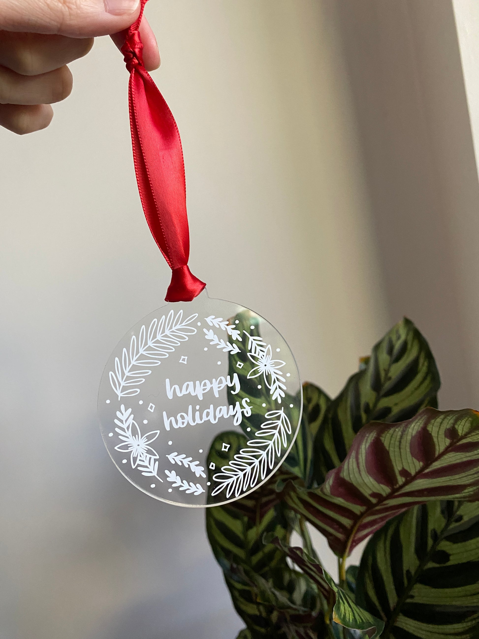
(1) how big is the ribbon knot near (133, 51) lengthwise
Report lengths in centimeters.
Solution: 1.5 cm
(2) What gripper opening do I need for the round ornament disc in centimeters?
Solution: 7.7 cm
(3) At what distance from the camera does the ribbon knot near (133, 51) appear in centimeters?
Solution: 22.9 cm
